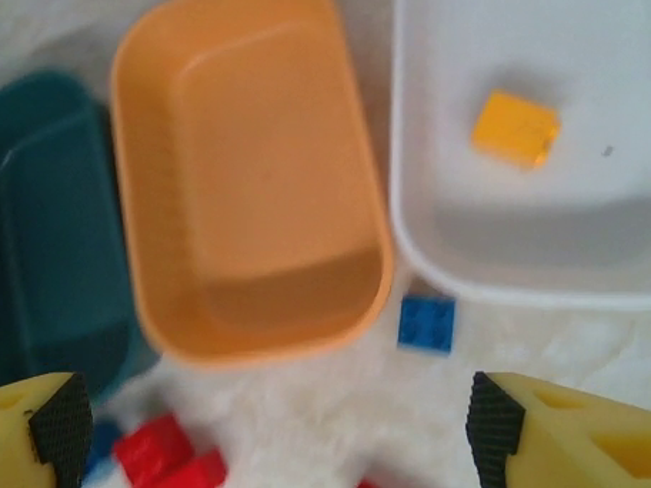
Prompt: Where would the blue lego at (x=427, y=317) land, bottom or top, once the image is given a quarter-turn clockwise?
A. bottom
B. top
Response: A

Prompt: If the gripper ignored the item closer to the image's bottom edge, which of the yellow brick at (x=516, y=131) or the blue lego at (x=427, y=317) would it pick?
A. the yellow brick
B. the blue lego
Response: A

